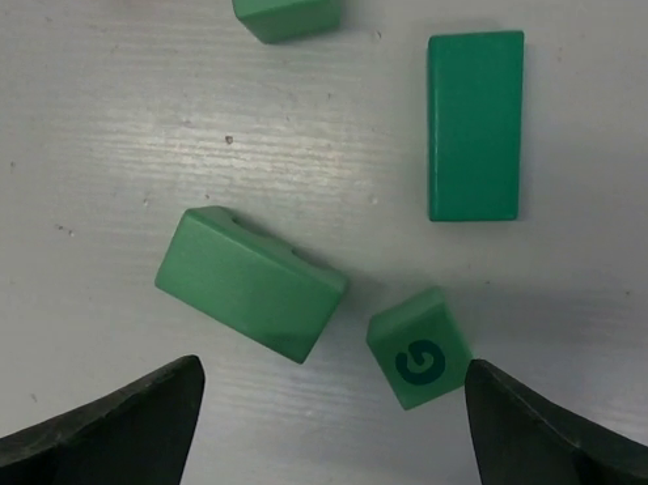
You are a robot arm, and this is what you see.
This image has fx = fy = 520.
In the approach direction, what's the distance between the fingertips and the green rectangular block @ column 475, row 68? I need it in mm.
Roughly 82 mm

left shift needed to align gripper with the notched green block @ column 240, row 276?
Yes

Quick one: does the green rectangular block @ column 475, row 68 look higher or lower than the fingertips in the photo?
Higher

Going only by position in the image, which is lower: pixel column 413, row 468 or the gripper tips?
Pixel column 413, row 468

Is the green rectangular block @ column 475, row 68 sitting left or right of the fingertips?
Right

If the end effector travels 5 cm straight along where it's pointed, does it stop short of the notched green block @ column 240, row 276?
No

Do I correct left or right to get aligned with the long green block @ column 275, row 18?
Left

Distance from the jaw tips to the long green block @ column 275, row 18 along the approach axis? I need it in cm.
Roughly 8.7 cm

